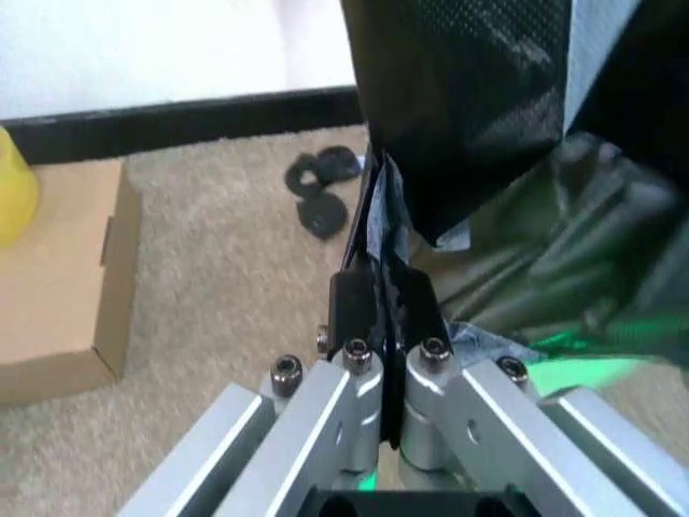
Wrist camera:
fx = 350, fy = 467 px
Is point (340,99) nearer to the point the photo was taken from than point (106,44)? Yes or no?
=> No
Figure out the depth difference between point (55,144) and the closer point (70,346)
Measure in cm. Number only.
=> 14.7
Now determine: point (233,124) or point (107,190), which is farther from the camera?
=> point (233,124)
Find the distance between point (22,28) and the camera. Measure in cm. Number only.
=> 36.5
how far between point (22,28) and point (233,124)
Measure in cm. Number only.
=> 22.6
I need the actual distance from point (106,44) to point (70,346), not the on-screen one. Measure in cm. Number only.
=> 26.7
